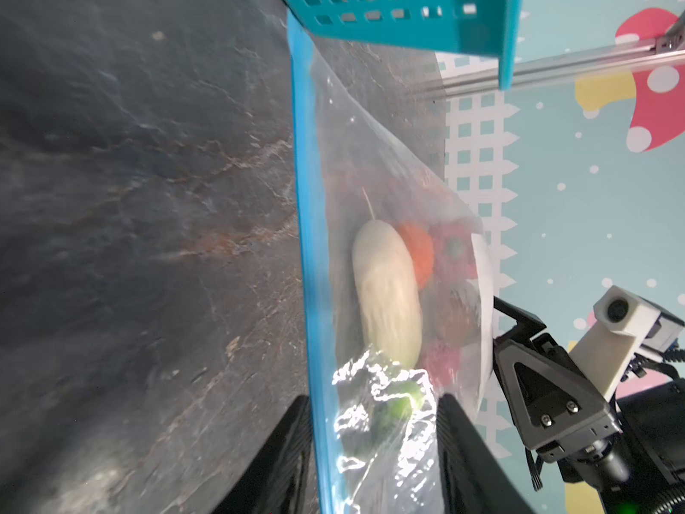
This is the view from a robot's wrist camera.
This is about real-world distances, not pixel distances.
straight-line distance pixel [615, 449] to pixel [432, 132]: 0.451 metres
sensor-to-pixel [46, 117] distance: 0.075 metres
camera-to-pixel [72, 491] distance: 0.084 metres
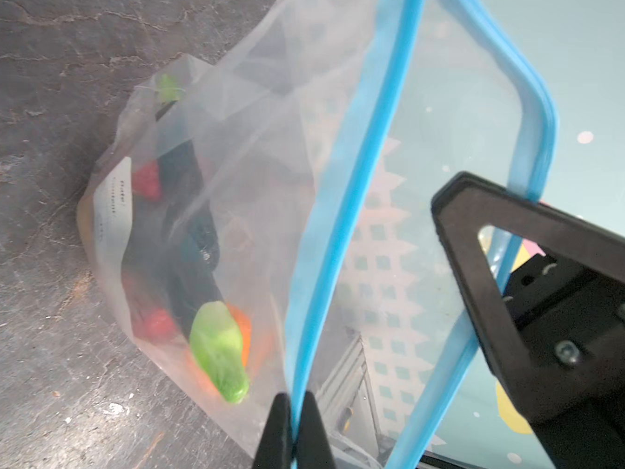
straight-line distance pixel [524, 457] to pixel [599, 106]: 0.575 metres
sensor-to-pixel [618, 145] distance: 0.423 metres
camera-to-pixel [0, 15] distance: 0.227 metres
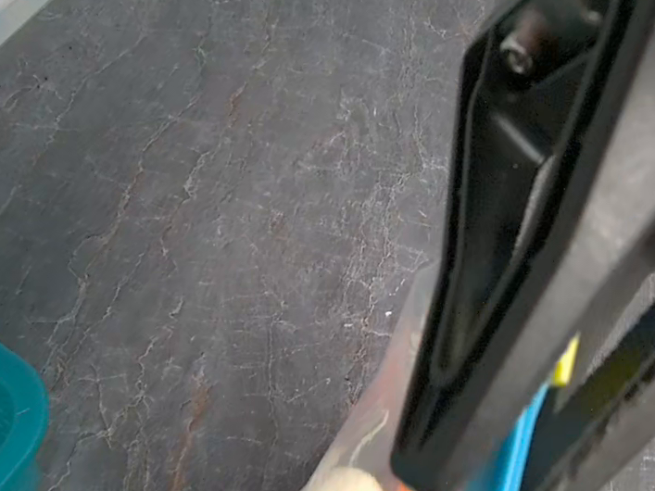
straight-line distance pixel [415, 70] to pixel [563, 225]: 0.519 metres
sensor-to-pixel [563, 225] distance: 0.068 metres
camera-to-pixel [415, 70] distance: 0.565 metres
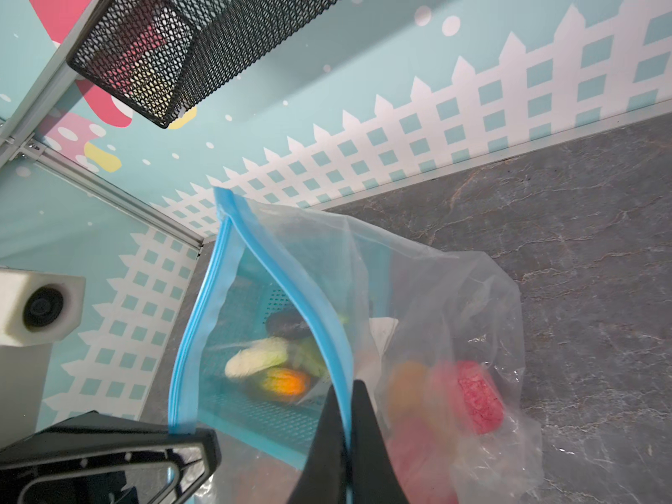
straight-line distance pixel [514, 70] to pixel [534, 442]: 0.421 metres
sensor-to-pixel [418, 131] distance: 0.464 metres
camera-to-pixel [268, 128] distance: 0.508 metres
